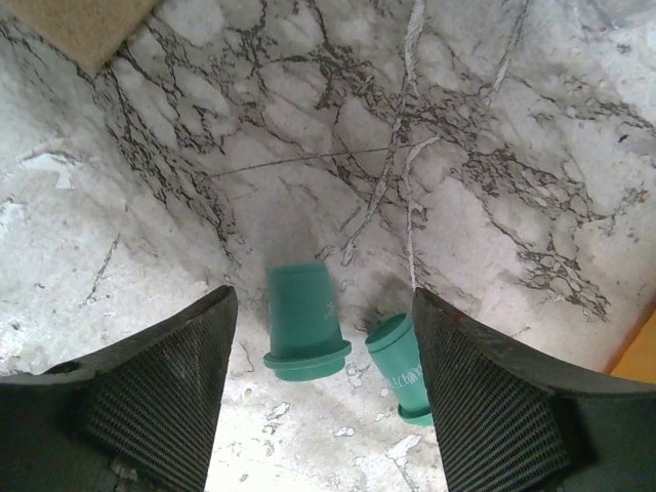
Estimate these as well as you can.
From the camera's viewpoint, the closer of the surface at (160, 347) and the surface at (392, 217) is the surface at (160, 347).
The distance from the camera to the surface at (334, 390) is 19.0 cm.
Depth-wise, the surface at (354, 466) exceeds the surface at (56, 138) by 3.8 cm.
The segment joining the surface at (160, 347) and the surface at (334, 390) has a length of 11.9 cm.
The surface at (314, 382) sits 18.8 cm from the camera.
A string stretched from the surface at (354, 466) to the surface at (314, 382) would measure 4.9 cm.
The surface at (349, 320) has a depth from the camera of 18.8 cm.
